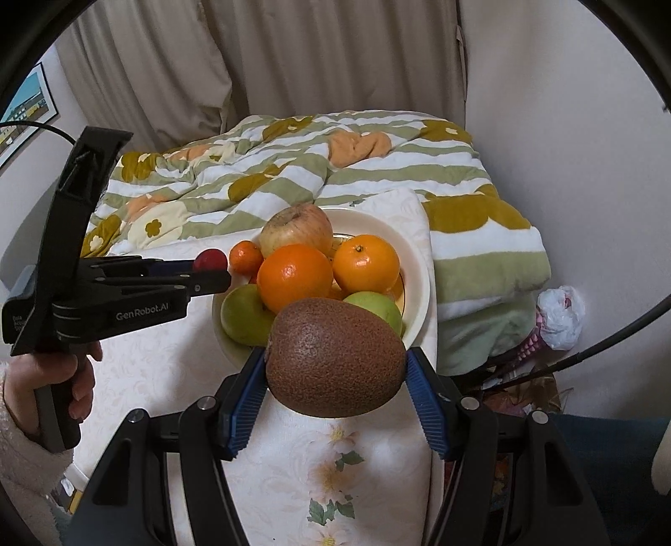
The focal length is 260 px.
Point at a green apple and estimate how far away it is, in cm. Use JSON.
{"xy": [245, 319], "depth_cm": 19.2}
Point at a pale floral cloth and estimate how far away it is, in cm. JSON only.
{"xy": [308, 480], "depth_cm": 16.0}
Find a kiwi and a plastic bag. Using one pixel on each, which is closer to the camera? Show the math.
Kiwi: at (334, 359), depth ≈ 9.3 cm
Plastic bag: at (553, 302), depth ≈ 45.7 cm
Compare the depths: 9.3 < 45.7
Closer: kiwi
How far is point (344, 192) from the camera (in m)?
0.65
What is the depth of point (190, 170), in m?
0.83
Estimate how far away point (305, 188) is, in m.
0.64
